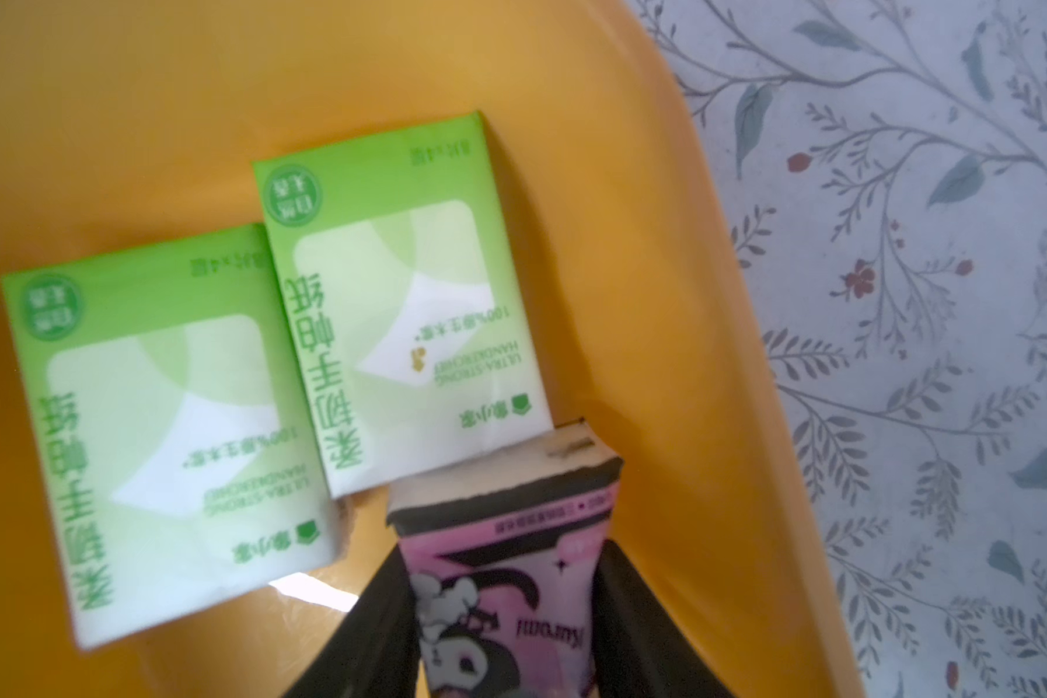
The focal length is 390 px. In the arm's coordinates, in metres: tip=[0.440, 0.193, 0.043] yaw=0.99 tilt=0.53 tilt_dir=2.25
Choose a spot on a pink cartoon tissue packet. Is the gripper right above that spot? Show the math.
Pink cartoon tissue packet: pixel (496, 603)
Where the gripper would land: (507, 565)
Error right in the picture ≈ -0.006 m
Error up in the picture ≈ 0.004 m
Picture right, in the arm's axes = (cos(yaw), sin(yaw)) = (cos(0.99), sin(0.99)) = (0.549, 0.836)
Picture up, in the arm's axes = (-sin(yaw), cos(yaw)) = (-0.836, 0.549)
Move = error right · picture right + error up · picture up = -0.006 · (0.549, 0.836) + 0.004 · (-0.836, 0.549) = (-0.007, -0.003) m
Goal = tip + move = (0.440, 0.193) + (-0.007, -0.003) = (0.433, 0.190) m
Length of the move = √((-0.007)² + (-0.003)²) = 0.008 m
Lined up (within 0.02 m)? 0.008 < 0.02, so yes
